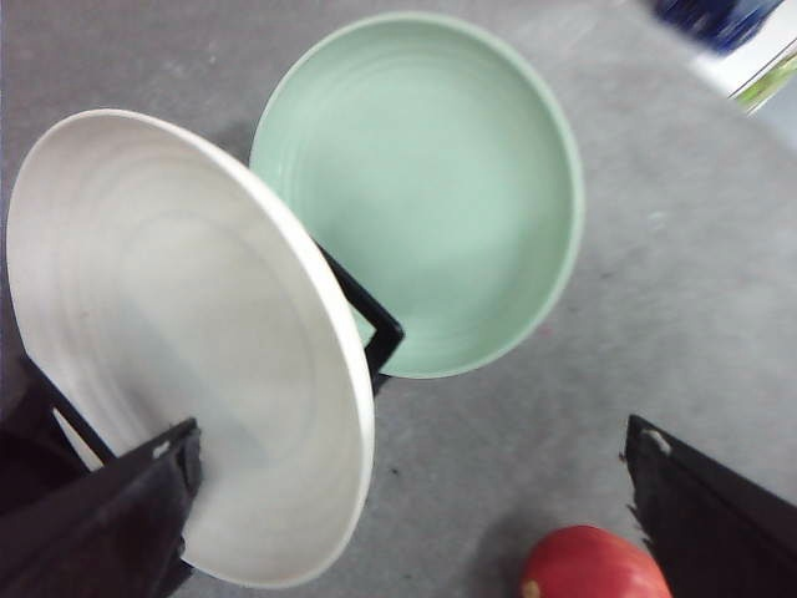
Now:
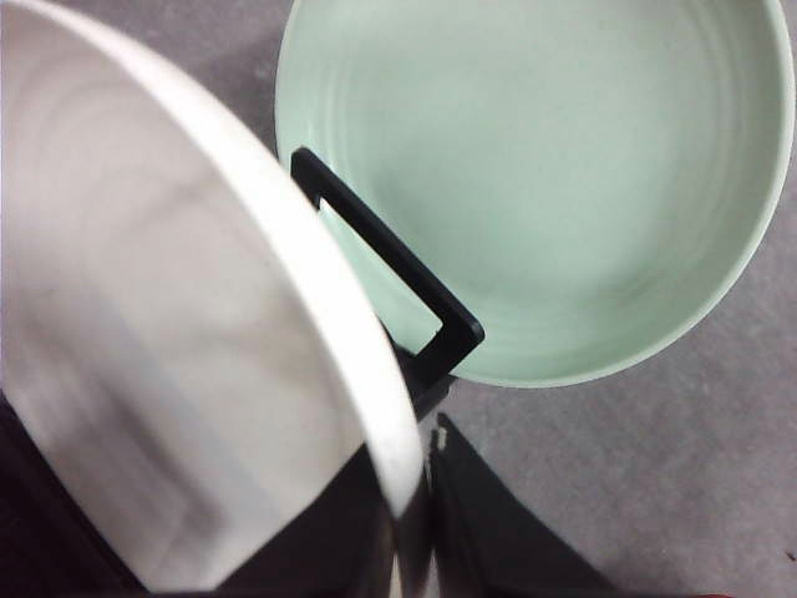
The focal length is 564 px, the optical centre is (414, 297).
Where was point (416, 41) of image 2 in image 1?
[353, 135]
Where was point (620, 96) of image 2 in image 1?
[489, 174]
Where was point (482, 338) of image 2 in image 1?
[403, 336]
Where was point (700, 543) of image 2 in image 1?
[572, 502]
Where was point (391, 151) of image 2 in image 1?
[335, 210]
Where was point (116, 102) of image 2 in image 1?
[177, 166]
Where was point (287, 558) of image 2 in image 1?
on the gripper
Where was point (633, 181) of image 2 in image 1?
[501, 229]
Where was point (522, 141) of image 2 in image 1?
[428, 203]
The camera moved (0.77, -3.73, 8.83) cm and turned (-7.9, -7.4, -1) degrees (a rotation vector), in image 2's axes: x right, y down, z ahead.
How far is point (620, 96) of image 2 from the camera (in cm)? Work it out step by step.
In image 1: (489, 174)
Lens distortion: small
With the camera's turn undone = (489, 174) rotated by (7.9, 7.4, 1) degrees = (573, 87)
Parallax in x = 573 - 620 = -47 px
Pixels from centre = 573 - 414 = 159 px
Depth = (focal length × move right - pixels from centre × move ahead) / parallax = (564 × 0.77 - 159 × 8.83) / (-47) = (434.28 - 1403.97) / (-47) = -969.69 / (-47) = 20.6 cm
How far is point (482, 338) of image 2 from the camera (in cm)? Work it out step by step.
In image 1: (403, 336)
Lens distortion: small
With the camera's turn undone = (403, 336) rotated by (7.9, 7.4, 1) degrees = (476, 258)
Parallax in y = 258 - 338 = -80 px
Pixels from centre = 258 - 297 = -39 px
Depth = (focal length × move down - pixels from centre × move ahead) / parallax = (564 × (-3.73) - (-39) × 8.83) / (-80) = (-2103.72 - (-344.37)) / (-80) = -1759.35 / (-80) = 22.0 cm
